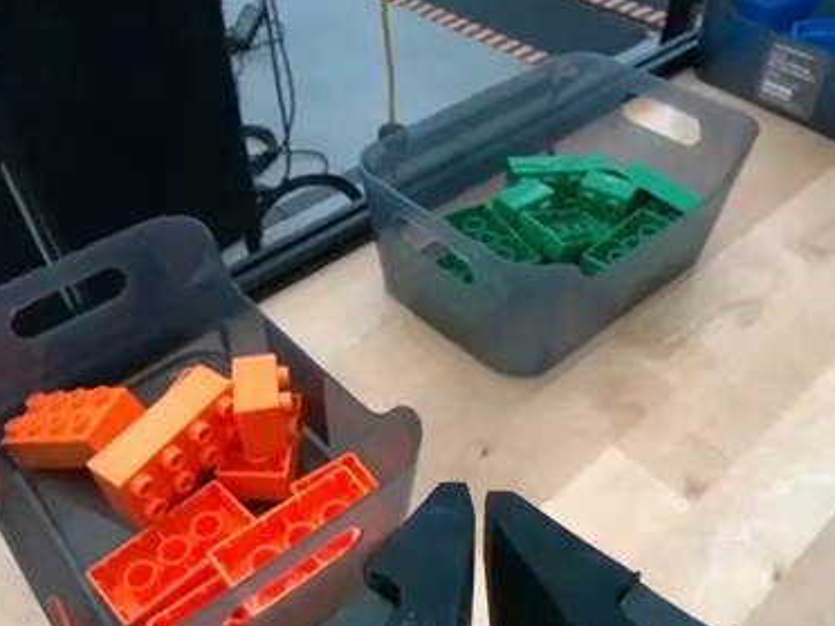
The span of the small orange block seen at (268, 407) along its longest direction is 0.044 m.
